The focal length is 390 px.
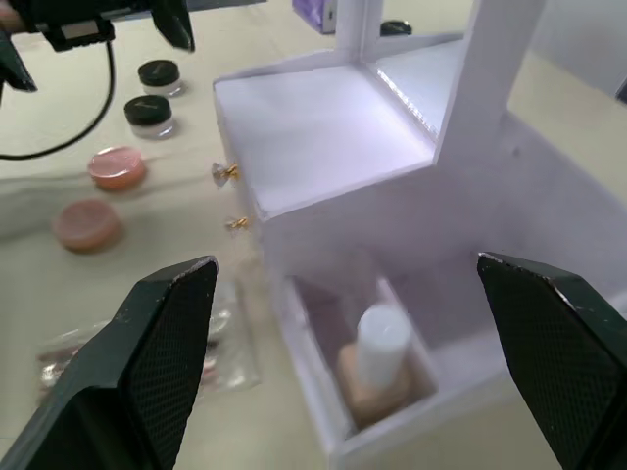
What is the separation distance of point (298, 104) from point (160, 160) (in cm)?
21.9

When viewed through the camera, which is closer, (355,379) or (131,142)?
(355,379)

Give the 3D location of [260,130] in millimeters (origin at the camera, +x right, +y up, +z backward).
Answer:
(-39, 70, -272)

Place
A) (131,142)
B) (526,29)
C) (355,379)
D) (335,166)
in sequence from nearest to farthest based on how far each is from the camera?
(526,29) < (355,379) < (335,166) < (131,142)

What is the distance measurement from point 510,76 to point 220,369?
26.4 cm

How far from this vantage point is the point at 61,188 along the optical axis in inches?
15.87

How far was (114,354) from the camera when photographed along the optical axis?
5.9 cm

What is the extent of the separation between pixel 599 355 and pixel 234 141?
0.795ft

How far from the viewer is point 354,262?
0.276m

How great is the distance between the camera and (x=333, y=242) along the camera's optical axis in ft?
0.827

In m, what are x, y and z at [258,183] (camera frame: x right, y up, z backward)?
(-0.035, 0.028, -0.235)

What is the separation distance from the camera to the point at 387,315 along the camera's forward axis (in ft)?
0.594

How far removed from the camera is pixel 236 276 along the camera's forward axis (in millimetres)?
336

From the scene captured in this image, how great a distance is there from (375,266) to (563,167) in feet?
0.433

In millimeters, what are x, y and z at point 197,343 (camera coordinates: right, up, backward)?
(-26, -25, -84)

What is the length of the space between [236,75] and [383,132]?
13.6cm

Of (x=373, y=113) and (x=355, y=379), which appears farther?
(x=373, y=113)

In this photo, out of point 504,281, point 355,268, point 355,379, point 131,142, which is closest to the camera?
point 504,281

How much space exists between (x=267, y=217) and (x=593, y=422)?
0.176 meters

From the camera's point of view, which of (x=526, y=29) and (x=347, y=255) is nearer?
(x=526, y=29)

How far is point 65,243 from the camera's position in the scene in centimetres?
34.7

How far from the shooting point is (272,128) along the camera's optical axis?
0.274 meters

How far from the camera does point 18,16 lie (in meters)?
0.217
